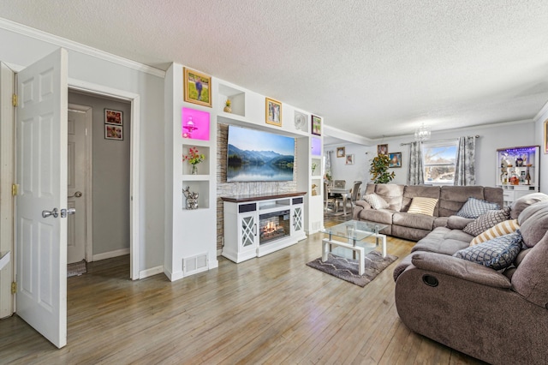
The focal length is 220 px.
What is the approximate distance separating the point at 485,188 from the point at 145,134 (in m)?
5.31

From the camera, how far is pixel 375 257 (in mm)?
3100

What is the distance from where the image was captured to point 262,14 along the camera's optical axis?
1.71 metres

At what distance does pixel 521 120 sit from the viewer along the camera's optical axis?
4.97m

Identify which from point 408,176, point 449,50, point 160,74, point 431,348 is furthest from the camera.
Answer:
point 408,176

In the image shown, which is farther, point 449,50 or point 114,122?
point 114,122

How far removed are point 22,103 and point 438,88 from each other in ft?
15.2

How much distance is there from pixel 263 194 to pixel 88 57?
8.90 feet

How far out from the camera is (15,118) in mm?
1846

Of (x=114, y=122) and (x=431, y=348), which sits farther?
(x=114, y=122)

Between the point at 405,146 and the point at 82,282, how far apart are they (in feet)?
25.8

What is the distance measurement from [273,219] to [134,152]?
2.12 metres

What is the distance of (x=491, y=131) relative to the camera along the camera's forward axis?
5.45 meters

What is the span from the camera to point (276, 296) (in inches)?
85.0

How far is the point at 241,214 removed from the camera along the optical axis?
303 cm

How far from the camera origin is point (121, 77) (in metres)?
2.38

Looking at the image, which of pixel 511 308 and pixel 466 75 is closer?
pixel 511 308

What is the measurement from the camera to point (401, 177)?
6.97 meters

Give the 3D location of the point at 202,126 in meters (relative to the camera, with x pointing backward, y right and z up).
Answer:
(-2.79, -0.89, 0.70)

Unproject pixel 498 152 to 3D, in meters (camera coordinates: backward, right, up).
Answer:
(-5.26, 5.31, 0.72)

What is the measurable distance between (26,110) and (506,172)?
800 centimetres

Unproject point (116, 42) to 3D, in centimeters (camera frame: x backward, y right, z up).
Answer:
(-209, -149, 132)

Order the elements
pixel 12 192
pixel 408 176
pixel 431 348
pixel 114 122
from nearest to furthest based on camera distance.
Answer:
pixel 431 348 → pixel 12 192 → pixel 114 122 → pixel 408 176
